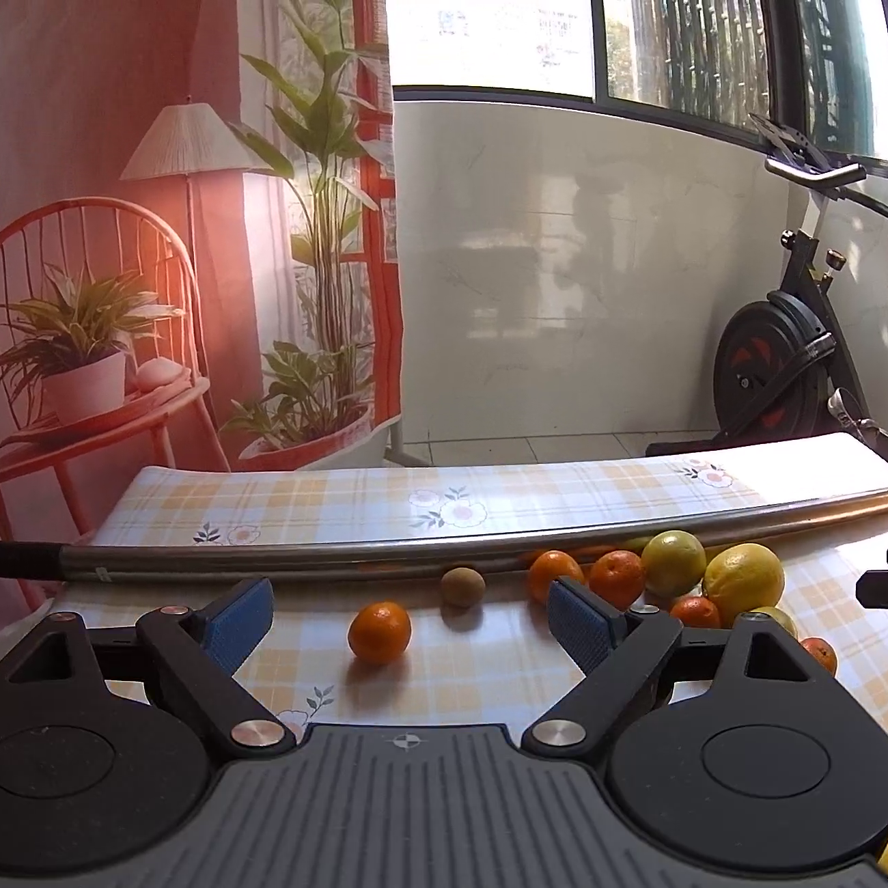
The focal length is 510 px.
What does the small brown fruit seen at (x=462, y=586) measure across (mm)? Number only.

30

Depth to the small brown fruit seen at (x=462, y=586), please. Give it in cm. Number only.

32.6

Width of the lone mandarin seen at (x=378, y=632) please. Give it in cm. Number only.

3.8

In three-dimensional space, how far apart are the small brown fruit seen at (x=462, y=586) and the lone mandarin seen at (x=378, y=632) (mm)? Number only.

71

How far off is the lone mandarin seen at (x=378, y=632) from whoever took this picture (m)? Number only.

0.281

